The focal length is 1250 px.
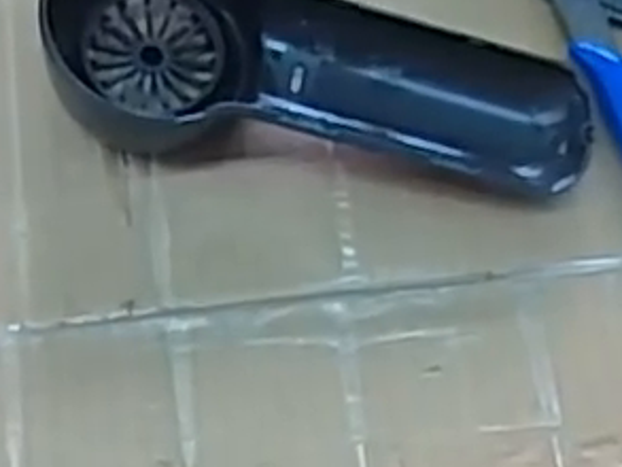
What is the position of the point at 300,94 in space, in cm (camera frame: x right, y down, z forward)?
(-0.3, -3.9, 34.8)

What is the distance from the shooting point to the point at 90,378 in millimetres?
333

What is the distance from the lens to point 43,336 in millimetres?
339

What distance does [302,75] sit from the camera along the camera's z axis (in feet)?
1.150

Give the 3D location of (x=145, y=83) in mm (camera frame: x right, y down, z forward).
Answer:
(-47, -42, 353)

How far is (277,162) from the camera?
357 millimetres

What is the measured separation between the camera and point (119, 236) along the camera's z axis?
0.349 metres

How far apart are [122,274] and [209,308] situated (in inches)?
1.03

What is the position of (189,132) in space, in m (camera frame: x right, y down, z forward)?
(-0.034, -0.028, 0.354)

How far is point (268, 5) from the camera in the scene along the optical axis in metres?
0.351

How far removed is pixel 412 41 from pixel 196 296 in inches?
3.74

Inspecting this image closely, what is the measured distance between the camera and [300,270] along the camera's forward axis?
0.346 meters

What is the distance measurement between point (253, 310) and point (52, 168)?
71mm

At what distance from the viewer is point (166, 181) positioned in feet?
1.162

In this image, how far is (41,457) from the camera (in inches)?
12.78

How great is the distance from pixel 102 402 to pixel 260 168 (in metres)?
0.079

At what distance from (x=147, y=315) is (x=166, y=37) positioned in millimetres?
81

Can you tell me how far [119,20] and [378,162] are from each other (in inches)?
3.31
